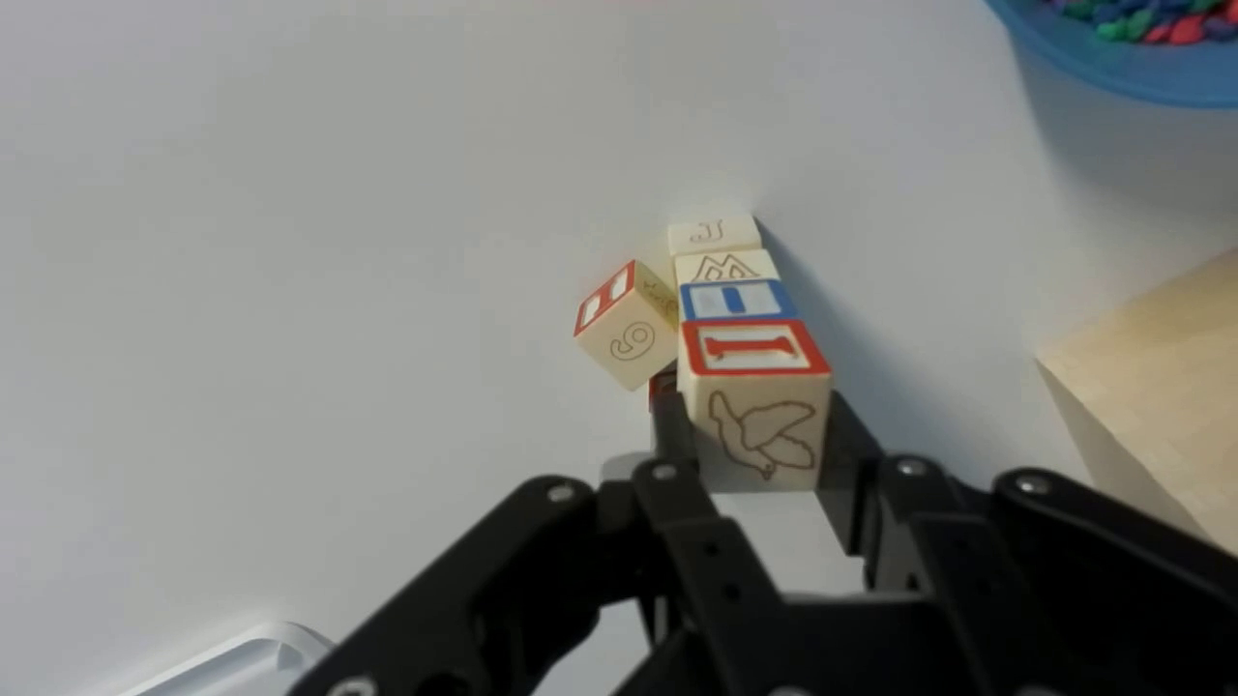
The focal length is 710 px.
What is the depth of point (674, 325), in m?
0.244
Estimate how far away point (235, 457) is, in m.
0.313
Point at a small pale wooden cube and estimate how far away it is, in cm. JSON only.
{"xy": [728, 233], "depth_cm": 23.8}
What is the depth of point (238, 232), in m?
0.262
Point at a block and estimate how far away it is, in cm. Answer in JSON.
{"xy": [754, 378], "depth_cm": 15.2}
